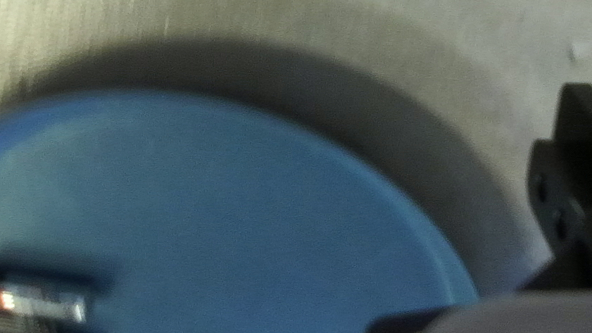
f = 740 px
The plate located at (178, 209) is how far from point (295, 234)? Reply in plain English. roughly 5 centimeters
Point (222, 290) is how far from point (457, 303)? Reply in plain English. roughly 10 centimeters
Point (213, 249) is how far from point (53, 216)? Reply in plain English. roughly 7 centimeters
Point (507, 37) is how far from point (193, 49)? Reply in plain English. roughly 11 centimeters
